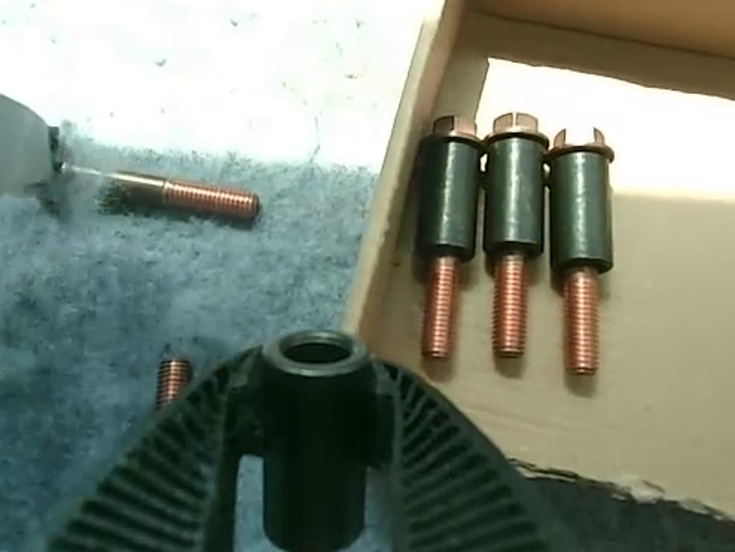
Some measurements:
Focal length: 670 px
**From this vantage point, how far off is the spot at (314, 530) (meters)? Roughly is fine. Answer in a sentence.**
The spot at (314, 530) sits about 0.12 m away.

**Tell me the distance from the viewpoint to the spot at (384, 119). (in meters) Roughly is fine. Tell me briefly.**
Looks like 0.23 m.

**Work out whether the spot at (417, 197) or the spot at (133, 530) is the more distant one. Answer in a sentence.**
My answer is the spot at (417, 197).

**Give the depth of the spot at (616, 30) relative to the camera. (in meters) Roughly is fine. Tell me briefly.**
Looks like 0.23 m.

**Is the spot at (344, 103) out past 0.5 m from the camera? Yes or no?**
No.

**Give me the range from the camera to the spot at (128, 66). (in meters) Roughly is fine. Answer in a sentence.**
It's roughly 0.24 m from the lens.

